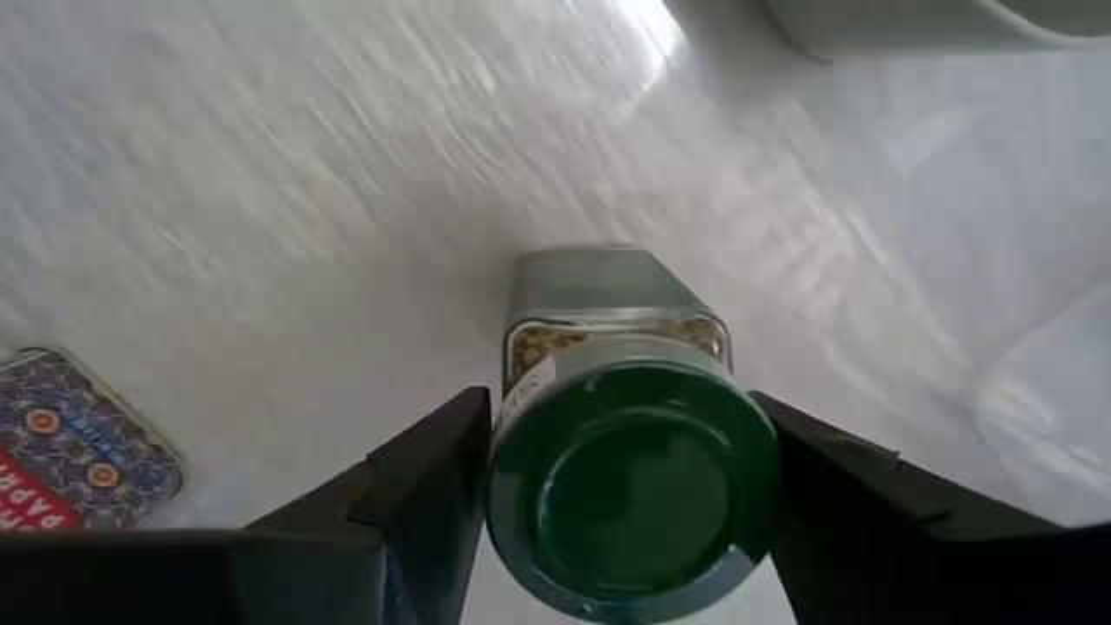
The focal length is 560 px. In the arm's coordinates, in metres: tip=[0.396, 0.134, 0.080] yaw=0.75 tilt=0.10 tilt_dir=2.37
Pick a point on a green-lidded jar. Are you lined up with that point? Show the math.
Green-lidded jar: pixel (629, 486)
Spot straight below the gripper: (614, 410)
Error right in the image ≈ 0.000 m
Error up in the image ≈ 0.003 m
Image right, in the arm's axes = (cos(yaw), sin(yaw)) = (cos(0.75), sin(0.75)) = (0.732, 0.682)
Image up, in the arm's axes = (-sin(yaw), cos(yaw)) = (-0.682, 0.732)
Move = error right × image right + error up × image up = 0.000 × (0.732, 0.682) + 0.003 × (-0.682, 0.732) = (-0.002, 0.002) m
Goal = tip + move = (0.396, 0.134) + (-0.002, 0.002) = (0.394, 0.136) m
Distance to move = √((-0.002)² + 0.002²) = 0.003 m
Lined up (within 0.02 m)? 0.003 < 0.02, so yes
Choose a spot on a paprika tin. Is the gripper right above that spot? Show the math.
Paprika tin: pixel (70, 452)
Spot straight below the gripper: (614, 410)
Error right in the image ≈ -0.156 m
Error up in the image ≈ -0.037 m
Image right, in the arm's axes = (cos(yaw), sin(yaw)) = (cos(0.75), sin(0.75)) = (0.732, 0.682)
Image up, in the arm's axes = (-sin(yaw), cos(yaw)) = (-0.682, 0.732)
Move = error right × image right + error up × image up = -0.156 × (0.732, 0.682) + (-0.037) × (-0.682, 0.732) = (-0.089, -0.133) m
Goal = tip + move = (0.396, 0.134) + (-0.089, -0.133) = (0.307, 0.001) m
Distance to move = √((-0.089)² + (-0.133)²) = 0.160 m
Lined up (within 0.02 m)? 0.160 ≥ 0.02, so no
